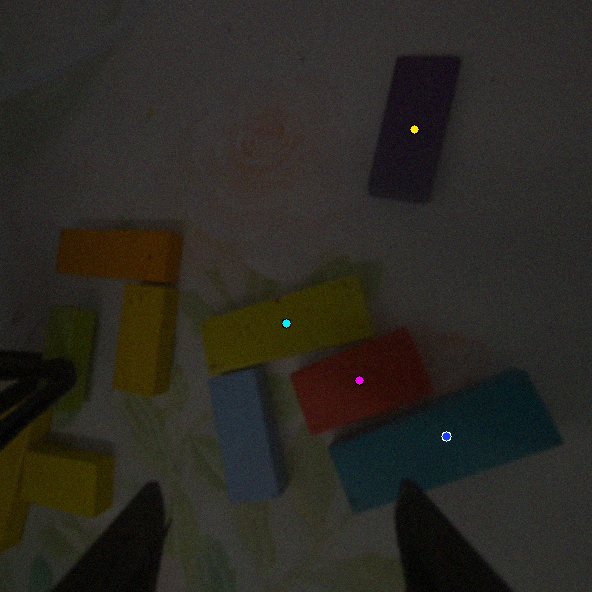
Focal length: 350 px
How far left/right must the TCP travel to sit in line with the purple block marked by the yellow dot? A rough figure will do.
To line the gripper up with the purple block marked by the yellow dot, it needs to move 6 centimeters to the right.
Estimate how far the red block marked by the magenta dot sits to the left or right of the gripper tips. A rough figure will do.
The lateral move that lines the hand up with the red block marked by the magenta dot is 4 centimeters to the right.
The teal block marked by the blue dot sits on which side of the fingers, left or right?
To reach the teal block marked by the blue dot, the hand has to go right.
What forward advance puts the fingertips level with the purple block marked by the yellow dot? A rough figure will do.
Moving straight along its axis, the tool tip reaches the level of the purple block marked by the yellow dot after 11 centimeters.
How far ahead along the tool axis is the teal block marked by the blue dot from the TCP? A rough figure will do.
Only counting the approach direction, the teal block marked by the blue dot is forward of the fingertip plane by 5 centimeters.
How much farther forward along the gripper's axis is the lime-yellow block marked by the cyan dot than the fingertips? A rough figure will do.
The lime-yellow block marked by the cyan dot lies ahead of the gripper tips, along the gripper axis, by 9 centimeters.
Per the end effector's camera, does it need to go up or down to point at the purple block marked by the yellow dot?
To aim directly at the purple block marked by the yellow dot, the end effector must shift, in its own camera frame, up.
